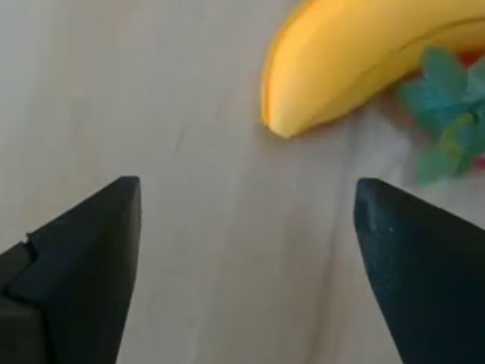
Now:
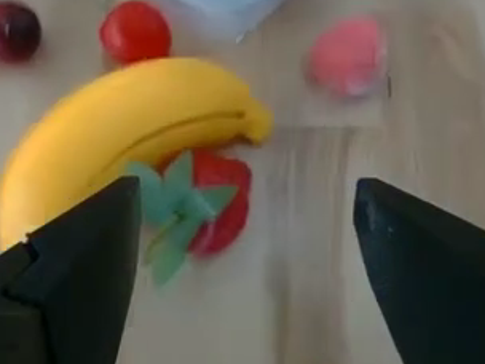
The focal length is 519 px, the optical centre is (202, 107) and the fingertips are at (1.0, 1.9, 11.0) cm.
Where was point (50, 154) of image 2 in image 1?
[338, 24]
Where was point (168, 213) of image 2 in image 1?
[460, 111]
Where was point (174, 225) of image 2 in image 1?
[465, 127]
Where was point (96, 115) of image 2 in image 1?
out of view
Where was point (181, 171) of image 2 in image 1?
out of view
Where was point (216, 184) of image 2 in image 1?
out of view
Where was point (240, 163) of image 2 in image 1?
out of view
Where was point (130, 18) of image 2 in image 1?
out of view
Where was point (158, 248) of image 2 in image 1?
[444, 146]
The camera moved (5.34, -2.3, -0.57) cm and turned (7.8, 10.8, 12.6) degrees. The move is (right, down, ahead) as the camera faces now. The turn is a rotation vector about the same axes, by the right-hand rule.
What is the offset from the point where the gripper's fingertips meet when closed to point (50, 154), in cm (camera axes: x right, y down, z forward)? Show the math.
Same point in image 1: (338, 24)
Lens distortion: small
With the camera's turn undone = (338, 24) rotated by (-7.8, -10.8, -12.6) degrees = (224, 80)
Parallax in x = 224 - 50 = 174 px
Pixels from centre = 224 - 202 = 22 px
Depth = (focal length * move right - pixels from centre * move ahead) / parallax = (519 * 5.34 - 22 * (-0.57)) / 174 = (2771.46 - (-12.54)) / 174 = 2784 / 174 = 16.0 cm
Right of the camera = (x - centre x) * depth / focal length = (50 - 202) * 16.0 / 519 = -4.7 cm
Down from the camera = (y - centre y) * depth / focal length = (154 - 107) * 16.0 / 519 = 1.4 cm
Offset = (right, down, depth) - fingertips = (-4.7, 1.4, 16.0) - (1.0, 1.9, 11.0) = (-5.7, -0.5, 5.0) cm
Is that point where the fingertips would close? no
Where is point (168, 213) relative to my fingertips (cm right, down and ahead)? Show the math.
Same point in image 1: (460, 111)
Lens distortion: small
With the camera's turn undone = (460, 111) rotated by (-7.8, -10.8, -12.6) degrees = (351, 136)
Parallax in x = 351 - 168 = 183 px
Pixels from centre = 351 - 202 = 149 px
Depth = (focal length * move right - pixels from centre * move ahead) / parallax = (519 * 5.34 - 149 * (-0.57)) / 183 = (2771.46 - (-84.93)) / 183 = 2856.39 / 183 = 15.6 cm
Right of the camera = (x - centre x) * depth / focal length = (168 - 202) * 15.6 / 519 = -1.0 cm
Down from the camera = (y - centre y) * depth / focal length = (213 - 107) * 15.6 / 519 = 3.2 cm
Offset = (right, down, depth) - fingertips = (-1.0, 3.2, 15.6) - (1.0, 1.9, 11.0) = (-2.0, 1.3, 4.6) cm
Is that point where the fingertips would close? no
